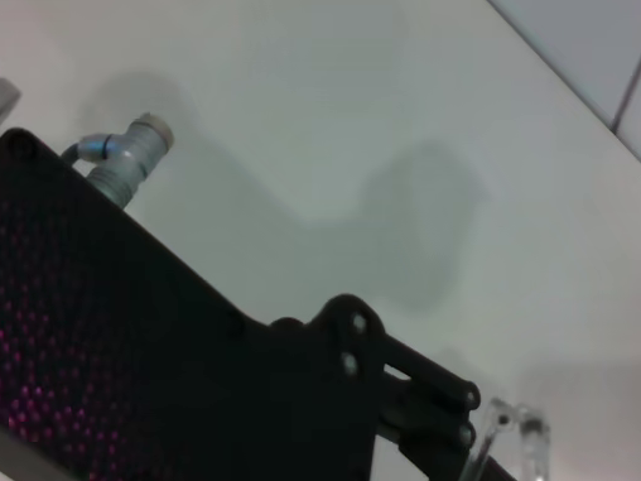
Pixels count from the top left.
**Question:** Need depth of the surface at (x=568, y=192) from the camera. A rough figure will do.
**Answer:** ~44 cm.

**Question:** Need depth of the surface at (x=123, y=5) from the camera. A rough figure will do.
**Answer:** ~53 cm.

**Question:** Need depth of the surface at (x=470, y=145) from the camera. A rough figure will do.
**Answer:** ~46 cm.

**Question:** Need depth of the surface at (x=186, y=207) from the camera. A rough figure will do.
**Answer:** ~44 cm.

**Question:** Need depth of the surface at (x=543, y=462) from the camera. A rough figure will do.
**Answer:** ~36 cm.

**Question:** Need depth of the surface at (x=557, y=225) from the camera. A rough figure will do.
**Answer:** ~43 cm.

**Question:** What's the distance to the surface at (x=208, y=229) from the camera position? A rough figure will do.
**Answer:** ~44 cm.

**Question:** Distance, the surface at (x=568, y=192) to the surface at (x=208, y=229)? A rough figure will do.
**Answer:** ~21 cm.

